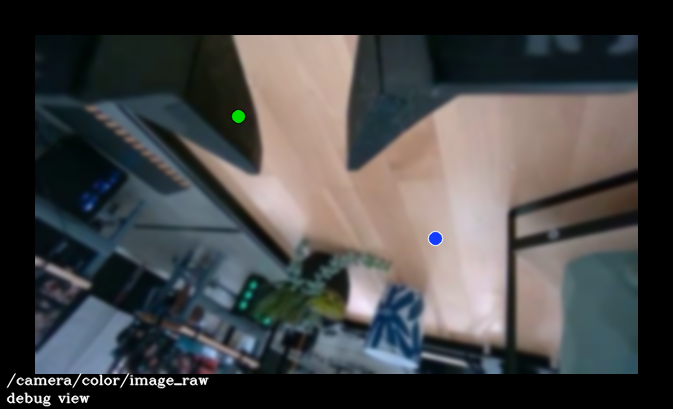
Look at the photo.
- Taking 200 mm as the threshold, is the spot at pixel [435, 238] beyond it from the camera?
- yep
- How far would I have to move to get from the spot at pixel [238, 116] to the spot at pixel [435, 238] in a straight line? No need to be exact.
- 314 mm
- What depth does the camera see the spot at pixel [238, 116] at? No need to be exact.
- 84 mm
